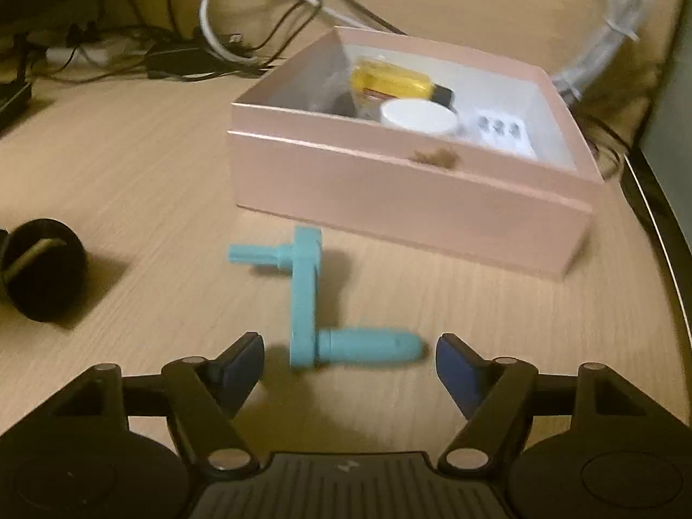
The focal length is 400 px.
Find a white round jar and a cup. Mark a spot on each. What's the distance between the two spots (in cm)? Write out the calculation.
White round jar: pixel (418, 117), depth ≈ 25.1 cm
Cup: pixel (42, 277), depth ≈ 16.7 cm
Offset in the image plane ≈ 23.0 cm
Depth offset = 25.1 - 16.7 = 8.4 cm
Total distance = sqrt(offset in the image plane^2 + depth offset^2) = sqrt(23.0^2 + 8.4^2) = 24.5 cm
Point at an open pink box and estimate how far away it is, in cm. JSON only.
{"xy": [397, 199], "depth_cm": 20.2}
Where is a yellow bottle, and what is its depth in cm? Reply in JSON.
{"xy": [391, 85], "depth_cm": 28.2}
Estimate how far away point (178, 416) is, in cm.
6.7
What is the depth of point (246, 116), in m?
0.194
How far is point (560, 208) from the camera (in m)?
0.179
